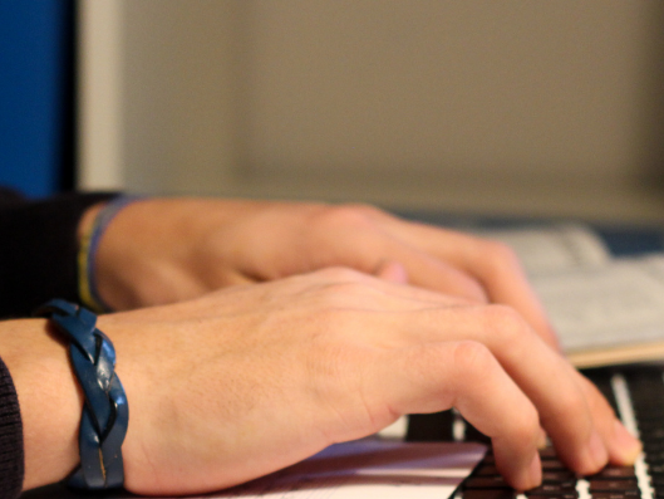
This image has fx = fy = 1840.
Operator: Can I get the width of the leather bracelet at (96, 397)? Reply in plain English.
Robot: That'd be about 1.2 cm.
Operator: How long would a straight line from the open book at (638, 301) to the leather bracelet at (96, 397) be? Reply in plain English.
Robot: approx 34.2 cm
